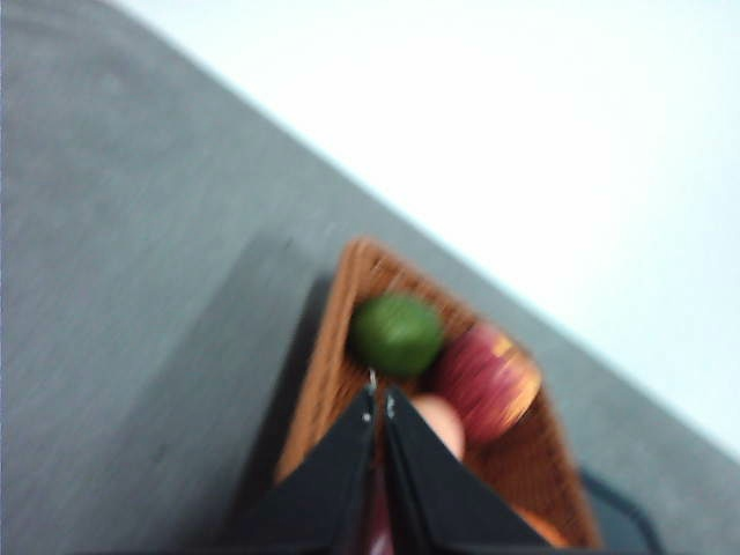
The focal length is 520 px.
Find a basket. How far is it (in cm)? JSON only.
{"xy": [335, 357], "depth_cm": 26.8}
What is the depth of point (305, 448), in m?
0.21
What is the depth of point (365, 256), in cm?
40.4
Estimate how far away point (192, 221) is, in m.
0.40
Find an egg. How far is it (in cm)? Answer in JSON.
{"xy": [444, 423], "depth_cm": 32.0}
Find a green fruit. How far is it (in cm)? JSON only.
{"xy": [396, 334], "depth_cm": 35.2}
